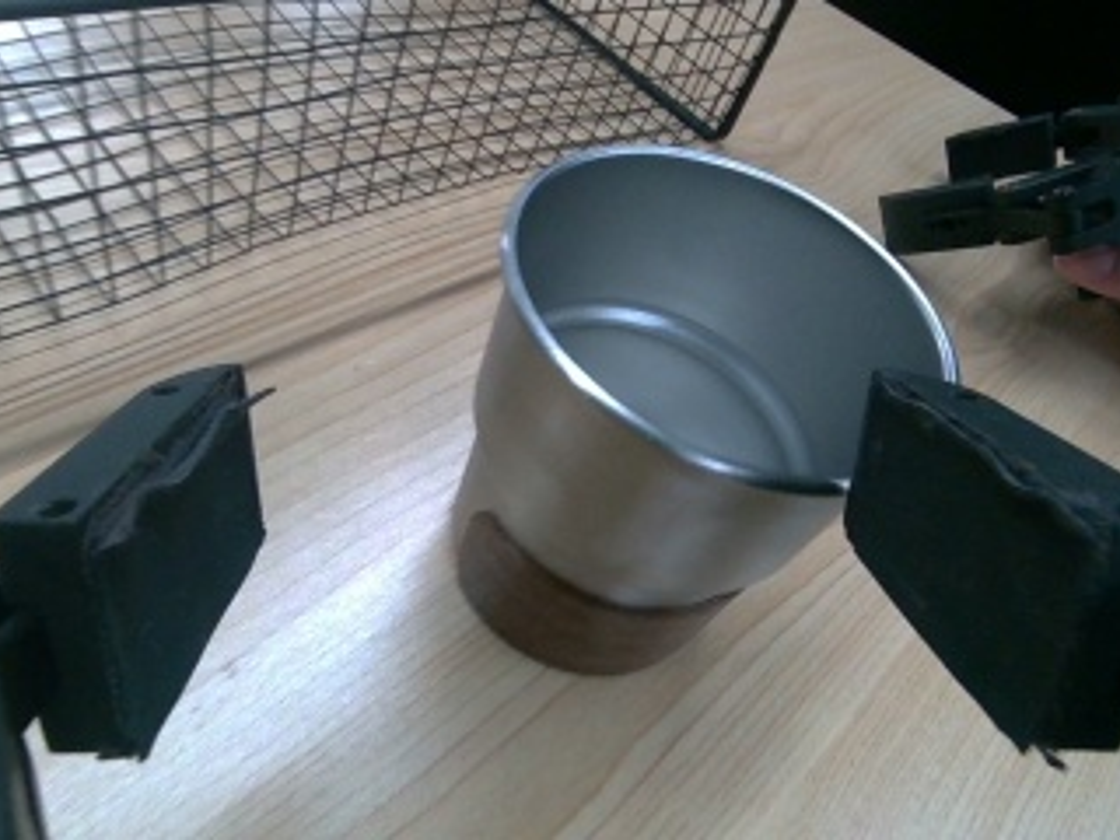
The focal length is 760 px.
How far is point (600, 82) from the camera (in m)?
0.337
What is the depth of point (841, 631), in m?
0.189
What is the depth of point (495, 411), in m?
0.130
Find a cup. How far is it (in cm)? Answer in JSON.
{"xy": [705, 309], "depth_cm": 17.1}
